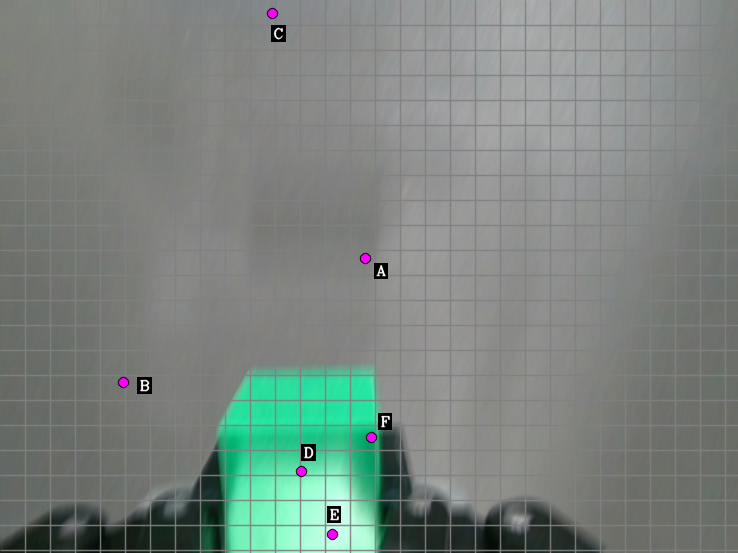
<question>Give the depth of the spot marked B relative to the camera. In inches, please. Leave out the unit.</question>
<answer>9.3</answer>
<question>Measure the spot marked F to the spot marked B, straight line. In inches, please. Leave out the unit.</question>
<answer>6.1</answer>
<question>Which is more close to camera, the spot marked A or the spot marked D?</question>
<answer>spot marked D</answer>
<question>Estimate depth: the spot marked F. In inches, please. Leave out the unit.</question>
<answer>4.9</answer>
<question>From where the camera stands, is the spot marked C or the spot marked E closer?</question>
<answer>spot marked E</answer>
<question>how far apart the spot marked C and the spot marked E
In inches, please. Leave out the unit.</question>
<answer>7.1</answer>
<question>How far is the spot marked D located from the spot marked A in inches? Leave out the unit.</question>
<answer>4.5</answer>
